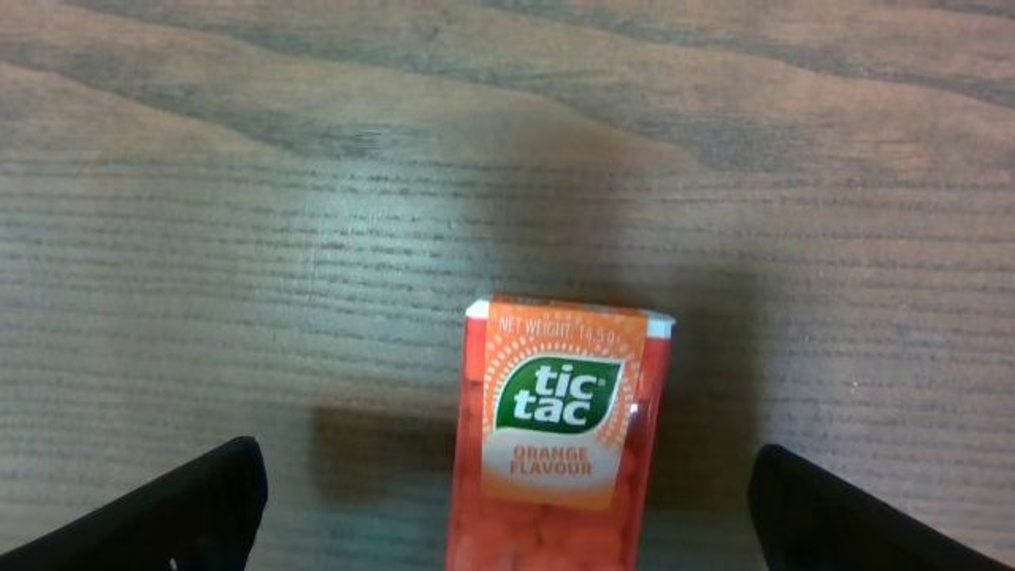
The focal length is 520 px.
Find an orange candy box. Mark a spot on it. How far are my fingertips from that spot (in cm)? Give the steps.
Where the fingertips would meet: at (497, 477), depth ≈ 9.6 cm
Orange candy box: at (559, 436), depth ≈ 9.3 cm
Ahead = object depth − fingertip depth = 9.3 − 9.6 = -0.3 cm
Right of the fingertips ≈ 1.1 cm
Down from the fingertips ≈ -0.9 cm
Distance = √(ahead² + right² + down²) = √((-0.3)² + 1.1² + (-0.9)²) = 1.5 cm
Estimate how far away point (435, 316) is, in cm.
10.8
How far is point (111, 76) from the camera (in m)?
0.107
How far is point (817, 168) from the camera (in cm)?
10.3
